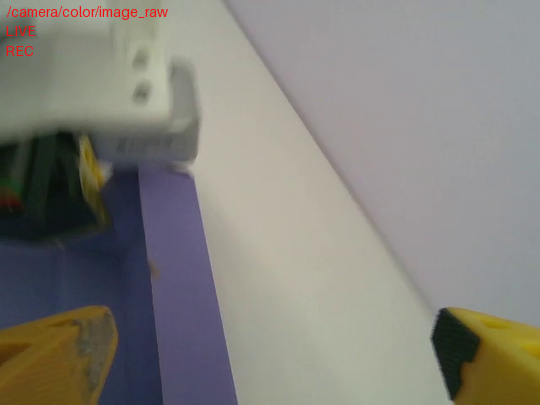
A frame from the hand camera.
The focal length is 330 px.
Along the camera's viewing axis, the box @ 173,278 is 0.16 meters out.
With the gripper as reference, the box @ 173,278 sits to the left.
